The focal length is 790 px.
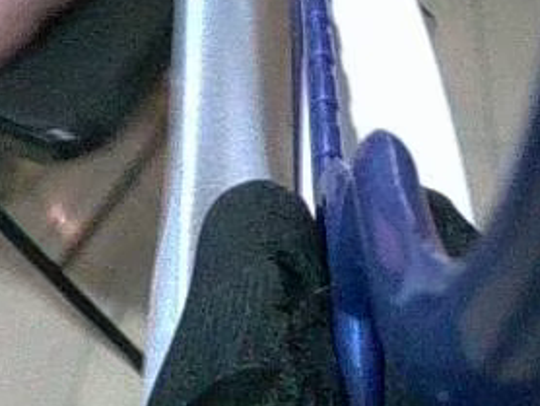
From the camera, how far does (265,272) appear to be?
74 millimetres

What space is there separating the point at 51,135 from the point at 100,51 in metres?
0.122

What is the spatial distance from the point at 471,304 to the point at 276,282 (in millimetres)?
18

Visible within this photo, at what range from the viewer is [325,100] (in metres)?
0.114

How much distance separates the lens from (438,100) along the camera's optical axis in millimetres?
128

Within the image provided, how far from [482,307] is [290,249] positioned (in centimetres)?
1.9

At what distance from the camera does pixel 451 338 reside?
0.073m

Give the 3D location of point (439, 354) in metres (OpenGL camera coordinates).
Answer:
(0.016, -0.014, -0.073)

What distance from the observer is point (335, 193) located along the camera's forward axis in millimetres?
93

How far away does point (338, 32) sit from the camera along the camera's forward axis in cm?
13.1

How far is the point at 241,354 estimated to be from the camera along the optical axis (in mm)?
67

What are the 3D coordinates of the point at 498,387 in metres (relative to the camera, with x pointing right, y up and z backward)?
(0.020, -0.016, -0.071)

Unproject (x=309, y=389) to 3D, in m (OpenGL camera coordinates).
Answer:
(0.003, -0.016, -0.068)

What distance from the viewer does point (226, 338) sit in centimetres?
6.8

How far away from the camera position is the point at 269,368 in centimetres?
6.7
